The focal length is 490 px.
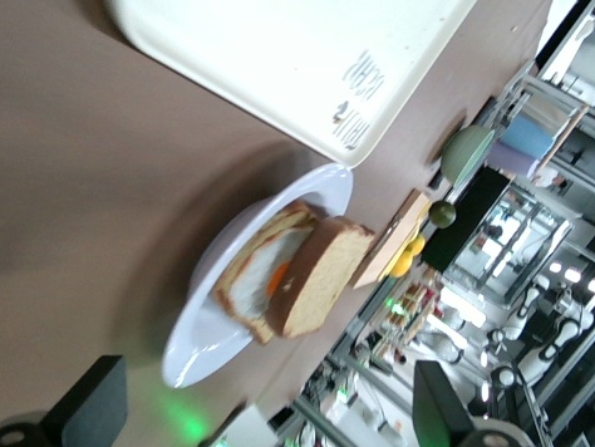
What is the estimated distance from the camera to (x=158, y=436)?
549 millimetres

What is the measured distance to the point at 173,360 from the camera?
344mm

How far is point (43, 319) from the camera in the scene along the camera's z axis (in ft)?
0.81

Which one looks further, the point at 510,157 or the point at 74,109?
the point at 510,157

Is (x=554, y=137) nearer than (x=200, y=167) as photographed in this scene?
No

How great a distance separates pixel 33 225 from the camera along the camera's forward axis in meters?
0.20

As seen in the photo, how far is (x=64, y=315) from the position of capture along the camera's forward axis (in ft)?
0.85

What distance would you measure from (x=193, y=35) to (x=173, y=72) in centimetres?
1.9

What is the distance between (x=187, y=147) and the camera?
0.26 metres

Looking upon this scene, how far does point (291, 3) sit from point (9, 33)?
0.471 ft

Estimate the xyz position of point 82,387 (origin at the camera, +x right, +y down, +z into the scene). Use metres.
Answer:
(-0.056, 0.043, 0.130)

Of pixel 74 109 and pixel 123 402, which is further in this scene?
pixel 74 109

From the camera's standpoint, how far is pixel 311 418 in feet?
4.88

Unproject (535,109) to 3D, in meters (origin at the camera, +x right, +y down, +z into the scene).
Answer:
(0.572, -0.274, 1.148)

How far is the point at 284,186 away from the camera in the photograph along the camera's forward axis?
400 millimetres

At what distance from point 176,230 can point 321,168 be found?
11.2cm

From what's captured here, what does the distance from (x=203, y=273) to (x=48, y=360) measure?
0.343 ft

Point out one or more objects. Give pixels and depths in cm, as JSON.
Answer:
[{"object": "plate", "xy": [197, 352], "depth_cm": 39.9}, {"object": "top slice", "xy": [323, 276], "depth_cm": 39.9}]
